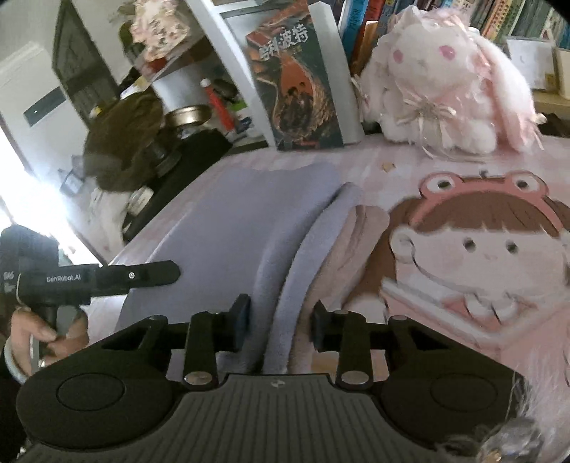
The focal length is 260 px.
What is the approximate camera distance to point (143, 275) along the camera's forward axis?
182 mm

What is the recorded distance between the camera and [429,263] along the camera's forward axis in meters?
0.173

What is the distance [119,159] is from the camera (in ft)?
1.867

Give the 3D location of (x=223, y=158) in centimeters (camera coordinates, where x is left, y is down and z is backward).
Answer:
(13.1, -19.6, -63.7)

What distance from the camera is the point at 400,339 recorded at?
7.1cm

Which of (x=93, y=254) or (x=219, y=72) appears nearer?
(x=219, y=72)

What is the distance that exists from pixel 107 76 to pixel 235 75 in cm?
143.9

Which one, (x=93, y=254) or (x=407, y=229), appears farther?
(x=93, y=254)

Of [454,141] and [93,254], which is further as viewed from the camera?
[93,254]

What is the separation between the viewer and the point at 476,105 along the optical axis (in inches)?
7.51

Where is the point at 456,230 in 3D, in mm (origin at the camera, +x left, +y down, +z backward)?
(-146, -5, -180)

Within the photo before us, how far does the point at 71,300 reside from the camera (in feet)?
0.566

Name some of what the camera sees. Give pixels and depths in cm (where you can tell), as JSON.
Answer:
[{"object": "lavender garment", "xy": [232, 221]}, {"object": "standing book", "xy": [299, 93], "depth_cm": 36.4}, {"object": "pink-and-white plush rabbit", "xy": [445, 89], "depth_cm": 20.4}, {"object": "pink printed bedspread", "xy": [463, 171], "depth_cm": 22.1}]

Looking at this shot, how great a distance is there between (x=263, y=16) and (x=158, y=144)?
0.402 metres

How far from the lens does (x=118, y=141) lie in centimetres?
56.2

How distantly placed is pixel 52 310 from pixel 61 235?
2.686m

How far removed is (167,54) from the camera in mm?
468

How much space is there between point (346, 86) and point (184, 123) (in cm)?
50.8
